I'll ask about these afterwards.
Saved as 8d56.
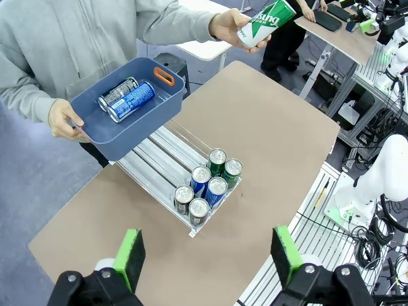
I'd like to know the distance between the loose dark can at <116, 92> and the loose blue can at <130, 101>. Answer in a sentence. As the crow flies, the loose dark can at <116, 92> to the loose blue can at <130, 101> is 5.4 centimetres.
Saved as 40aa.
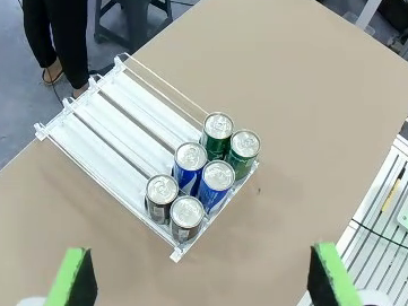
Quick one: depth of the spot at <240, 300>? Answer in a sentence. Measured from the camera, the spot at <240, 300> is 69.3 centimetres away.
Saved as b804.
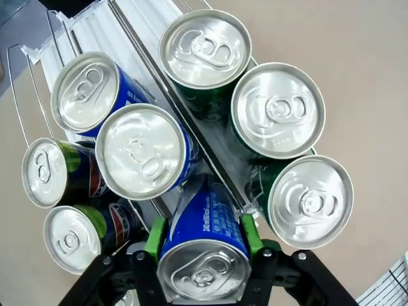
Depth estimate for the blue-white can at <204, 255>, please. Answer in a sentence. The distance between the lens and the blue-white can at <204, 255> is 10.1 centimetres.
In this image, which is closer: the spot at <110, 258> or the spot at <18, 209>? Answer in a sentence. When the spot at <110, 258> and the spot at <18, 209> are compared by distance to the camera, the closer is the spot at <110, 258>.
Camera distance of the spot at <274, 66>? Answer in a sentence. In this image, the depth of the spot at <274, 66> is roughly 11.3 centimetres.
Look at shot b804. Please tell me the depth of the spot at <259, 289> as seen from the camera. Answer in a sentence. As far as I can tell, the spot at <259, 289> is 7.9 centimetres from the camera.
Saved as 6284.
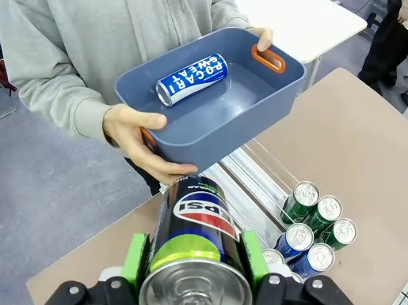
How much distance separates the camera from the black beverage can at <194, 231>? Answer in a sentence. The camera depth at the black beverage can at <194, 231> is 12.0 centimetres.
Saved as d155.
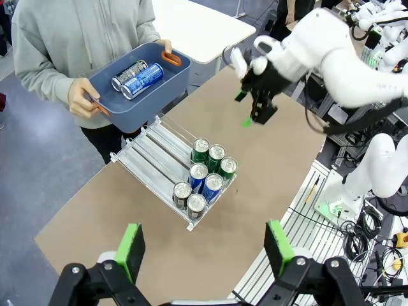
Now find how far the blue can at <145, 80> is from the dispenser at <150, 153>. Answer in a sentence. The distance separating the dispenser at <150, 153> and the blue can at <145, 80> is roughly 27.3 centimetres.
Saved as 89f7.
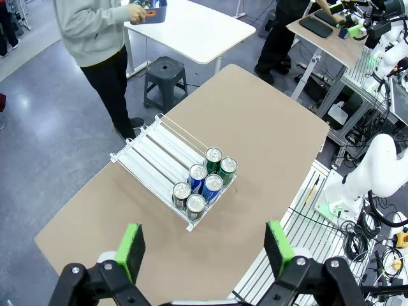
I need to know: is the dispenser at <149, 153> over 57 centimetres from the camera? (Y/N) Y
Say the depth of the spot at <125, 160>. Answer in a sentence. The camera sees the spot at <125, 160> at a depth of 78.4 centimetres.
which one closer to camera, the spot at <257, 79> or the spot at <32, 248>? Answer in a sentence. Comparing the spot at <257, 79> and the spot at <32, 248>, the smaller distance from the camera belongs to the spot at <257, 79>.
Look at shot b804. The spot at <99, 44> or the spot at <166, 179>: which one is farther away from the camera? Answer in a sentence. Of the pair the spot at <99, 44> and the spot at <166, 179>, the one farther out is the spot at <99, 44>.
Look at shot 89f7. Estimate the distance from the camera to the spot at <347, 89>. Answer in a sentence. The spot at <347, 89> has a depth from the camera of 204.2 centimetres.
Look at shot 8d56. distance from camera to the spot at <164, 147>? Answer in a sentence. From the lens, the spot at <164, 147> is about 83.1 centimetres away.
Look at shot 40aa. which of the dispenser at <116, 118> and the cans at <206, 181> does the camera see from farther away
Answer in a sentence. Between the dispenser at <116, 118> and the cans at <206, 181>, the greater distance from the camera belongs to the dispenser.
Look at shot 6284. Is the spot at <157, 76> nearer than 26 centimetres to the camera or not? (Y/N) N
